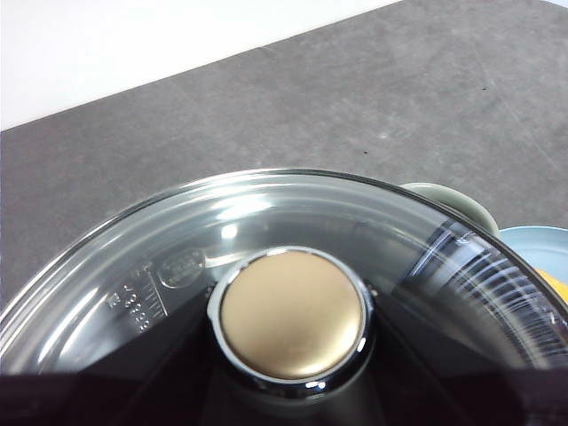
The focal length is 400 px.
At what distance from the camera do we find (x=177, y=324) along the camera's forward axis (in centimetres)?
10.0

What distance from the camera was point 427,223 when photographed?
173 mm

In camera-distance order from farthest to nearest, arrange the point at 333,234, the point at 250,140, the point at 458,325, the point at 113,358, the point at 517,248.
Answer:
1. the point at 250,140
2. the point at 517,248
3. the point at 333,234
4. the point at 458,325
5. the point at 113,358

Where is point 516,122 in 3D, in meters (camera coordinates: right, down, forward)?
(0.280, -0.113, 0.501)

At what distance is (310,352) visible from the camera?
95 millimetres

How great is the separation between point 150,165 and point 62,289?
316mm

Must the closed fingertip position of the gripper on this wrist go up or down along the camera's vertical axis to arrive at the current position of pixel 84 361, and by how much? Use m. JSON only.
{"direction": "down", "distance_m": 0.029}

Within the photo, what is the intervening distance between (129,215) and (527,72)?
24.22 inches

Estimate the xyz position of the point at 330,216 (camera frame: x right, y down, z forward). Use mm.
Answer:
(18, 1, 183)

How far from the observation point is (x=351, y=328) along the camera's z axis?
9.9cm

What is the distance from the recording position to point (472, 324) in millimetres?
156

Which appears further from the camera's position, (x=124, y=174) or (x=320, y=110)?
(x=320, y=110)

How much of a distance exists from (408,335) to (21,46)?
547mm

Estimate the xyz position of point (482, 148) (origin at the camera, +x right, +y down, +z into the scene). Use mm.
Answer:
(221, -75, 466)

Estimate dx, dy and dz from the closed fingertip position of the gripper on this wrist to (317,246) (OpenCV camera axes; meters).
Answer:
(0.012, -0.012, 0.047)

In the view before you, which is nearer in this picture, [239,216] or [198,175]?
[239,216]

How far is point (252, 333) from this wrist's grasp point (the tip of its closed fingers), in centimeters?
3.6

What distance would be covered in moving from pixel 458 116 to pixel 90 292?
48.1 cm

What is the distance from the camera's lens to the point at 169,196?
181 mm

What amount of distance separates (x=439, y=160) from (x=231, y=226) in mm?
342

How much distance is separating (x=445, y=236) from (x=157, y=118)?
437 millimetres

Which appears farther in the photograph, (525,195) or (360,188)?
(525,195)

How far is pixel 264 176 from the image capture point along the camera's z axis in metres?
0.192

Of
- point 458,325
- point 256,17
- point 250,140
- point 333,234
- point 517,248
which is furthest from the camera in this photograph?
point 256,17

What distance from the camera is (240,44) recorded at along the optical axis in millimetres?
637

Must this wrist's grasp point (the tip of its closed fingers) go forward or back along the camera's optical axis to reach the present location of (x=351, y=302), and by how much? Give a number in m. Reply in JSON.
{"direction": "back", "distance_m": 0.030}

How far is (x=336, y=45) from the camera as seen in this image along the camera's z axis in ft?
2.138
